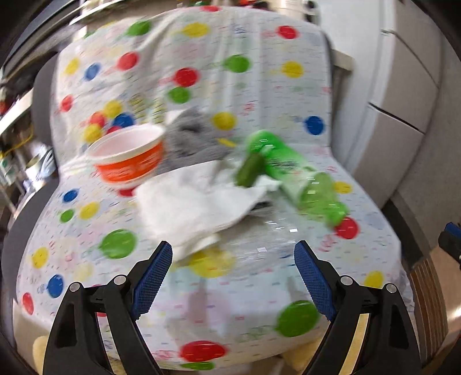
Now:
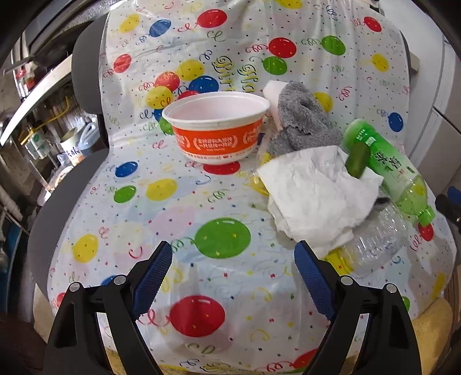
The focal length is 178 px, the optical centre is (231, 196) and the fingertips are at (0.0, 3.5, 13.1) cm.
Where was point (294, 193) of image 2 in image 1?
[156, 207]
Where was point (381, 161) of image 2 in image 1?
[277, 167]
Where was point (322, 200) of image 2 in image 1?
[180, 210]
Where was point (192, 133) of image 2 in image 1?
[103, 166]
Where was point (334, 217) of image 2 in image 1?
[190, 224]
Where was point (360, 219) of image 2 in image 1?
[226, 223]
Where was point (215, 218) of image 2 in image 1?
[116, 229]
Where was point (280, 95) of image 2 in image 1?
[169, 124]
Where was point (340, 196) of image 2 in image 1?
[202, 205]
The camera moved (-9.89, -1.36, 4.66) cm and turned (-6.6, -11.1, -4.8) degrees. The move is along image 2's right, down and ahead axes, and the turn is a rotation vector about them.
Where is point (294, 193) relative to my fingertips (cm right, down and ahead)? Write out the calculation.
Match in image 1: (156, 207)
Lens distortion: too large to triangulate
Estimated depth ≈ 14.5 cm
Right of the camera ≈ 5.4 cm
Down from the camera ≈ -0.3 cm
Offset = (right, down, depth) - fingertips = (5.4, -0.3, 14.5) - (0.0, 3.5, 13.1) = (5.4, -3.8, 1.4) cm
Between the fingers? no
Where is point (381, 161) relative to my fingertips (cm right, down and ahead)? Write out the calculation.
Match in image 1: (277, 167)
Lens distortion: too large to triangulate
Estimated depth ≈ 19.1 cm
Right of the camera ≈ 22.2 cm
Down from the camera ≈ -5.2 cm
Offset = (right, down, depth) - fingertips = (22.2, -5.2, 19.1) - (0.0, 3.5, 13.1) = (22.2, -8.7, 6.0) cm
Between the fingers? no
